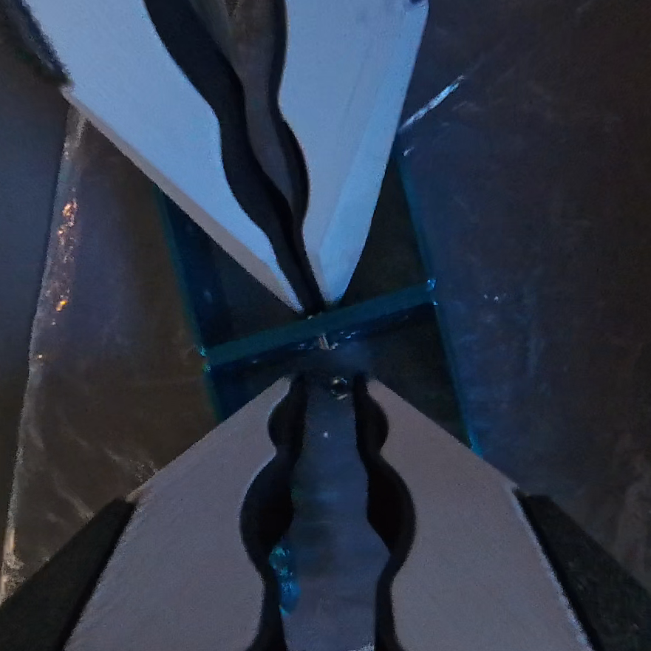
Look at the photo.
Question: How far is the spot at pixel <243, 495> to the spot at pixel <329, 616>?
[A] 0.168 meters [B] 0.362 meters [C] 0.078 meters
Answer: [C] 0.078 meters

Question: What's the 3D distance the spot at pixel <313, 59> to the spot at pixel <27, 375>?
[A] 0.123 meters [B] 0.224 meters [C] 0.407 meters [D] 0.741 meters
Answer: [A] 0.123 meters

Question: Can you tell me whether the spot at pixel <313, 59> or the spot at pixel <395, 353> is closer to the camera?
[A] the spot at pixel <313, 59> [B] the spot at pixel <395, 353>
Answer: [A] the spot at pixel <313, 59>

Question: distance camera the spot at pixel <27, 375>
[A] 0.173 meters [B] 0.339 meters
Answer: [A] 0.173 meters

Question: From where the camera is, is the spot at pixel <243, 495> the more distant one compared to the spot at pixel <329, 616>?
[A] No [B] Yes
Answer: [A] No

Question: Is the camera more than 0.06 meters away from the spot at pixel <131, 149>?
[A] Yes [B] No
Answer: [A] Yes

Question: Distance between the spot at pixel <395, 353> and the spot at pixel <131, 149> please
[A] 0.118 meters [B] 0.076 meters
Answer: [B] 0.076 meters

